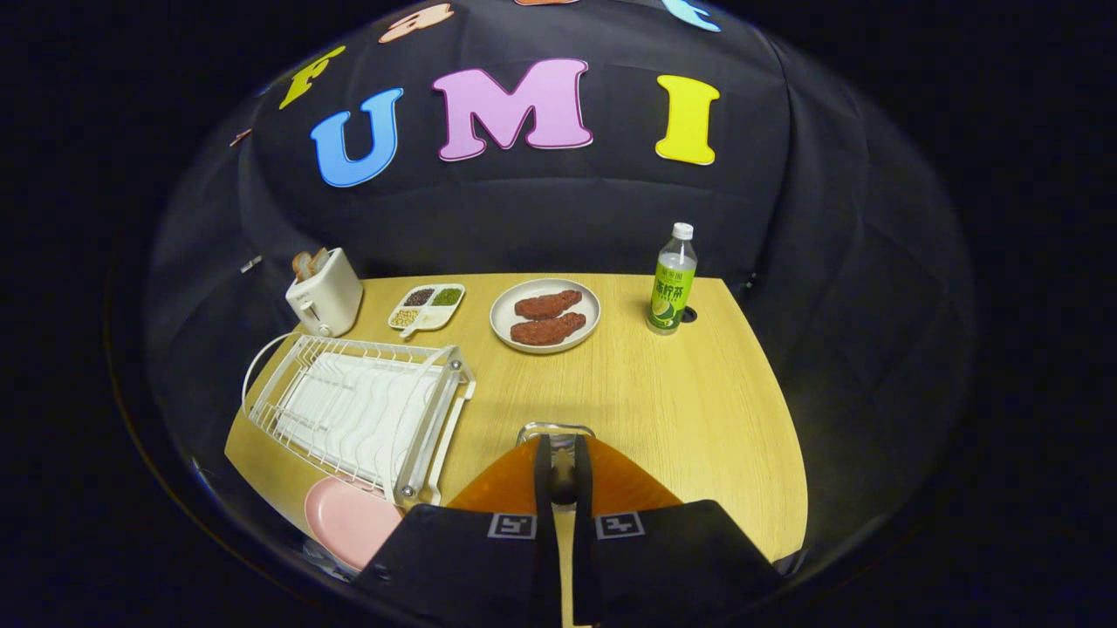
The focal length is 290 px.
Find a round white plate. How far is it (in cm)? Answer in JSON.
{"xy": [545, 316], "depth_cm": 50.3}
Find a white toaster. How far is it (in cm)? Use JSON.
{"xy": [325, 294], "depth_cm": 43.5}
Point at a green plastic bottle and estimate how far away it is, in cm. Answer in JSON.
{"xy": [673, 282], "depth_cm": 39.8}
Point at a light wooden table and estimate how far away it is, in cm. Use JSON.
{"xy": [680, 410], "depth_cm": 35.6}
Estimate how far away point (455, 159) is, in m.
0.514
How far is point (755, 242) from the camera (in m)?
0.676
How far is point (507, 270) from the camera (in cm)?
73.5
